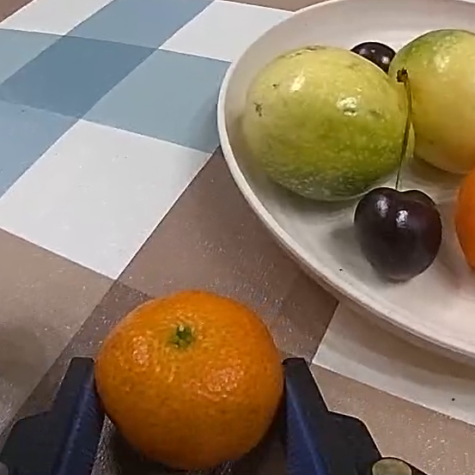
How about the firmer orange at (188, 373), does it exceed 0.056m across?
no
